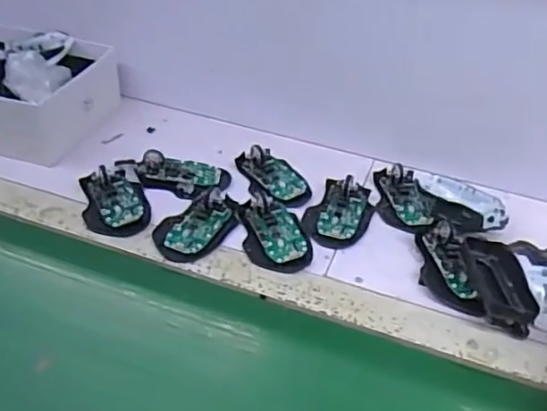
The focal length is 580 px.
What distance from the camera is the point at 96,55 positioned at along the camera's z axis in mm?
829

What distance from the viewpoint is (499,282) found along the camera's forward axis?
0.590 metres

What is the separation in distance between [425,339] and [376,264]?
108 millimetres

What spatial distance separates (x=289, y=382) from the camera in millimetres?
510

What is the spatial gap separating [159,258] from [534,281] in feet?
1.259

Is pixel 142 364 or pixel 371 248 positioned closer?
pixel 142 364

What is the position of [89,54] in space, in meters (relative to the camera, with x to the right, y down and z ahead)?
(-0.268, -0.221, 0.839)

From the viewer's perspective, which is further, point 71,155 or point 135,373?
point 71,155

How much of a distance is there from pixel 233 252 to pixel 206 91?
40.5 cm

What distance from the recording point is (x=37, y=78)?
72.9cm

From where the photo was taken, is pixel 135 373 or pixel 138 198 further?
pixel 138 198

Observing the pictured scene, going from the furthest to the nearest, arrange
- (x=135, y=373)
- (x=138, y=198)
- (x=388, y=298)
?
(x=138, y=198) > (x=388, y=298) > (x=135, y=373)

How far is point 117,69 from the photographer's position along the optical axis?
847 mm

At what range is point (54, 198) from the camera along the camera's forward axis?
68.5cm

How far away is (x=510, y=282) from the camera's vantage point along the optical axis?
588 mm

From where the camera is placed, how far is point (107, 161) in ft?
2.451

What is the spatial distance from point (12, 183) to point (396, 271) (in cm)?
46.7

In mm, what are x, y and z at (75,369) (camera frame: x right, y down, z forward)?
(-169, 140, 492)

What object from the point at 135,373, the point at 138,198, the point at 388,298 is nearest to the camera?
the point at 135,373

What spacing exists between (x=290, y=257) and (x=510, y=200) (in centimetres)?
32.1

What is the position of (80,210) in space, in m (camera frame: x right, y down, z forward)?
(-0.223, 0.006, 0.666)

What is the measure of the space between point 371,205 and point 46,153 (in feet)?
1.372

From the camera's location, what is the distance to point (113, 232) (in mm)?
633
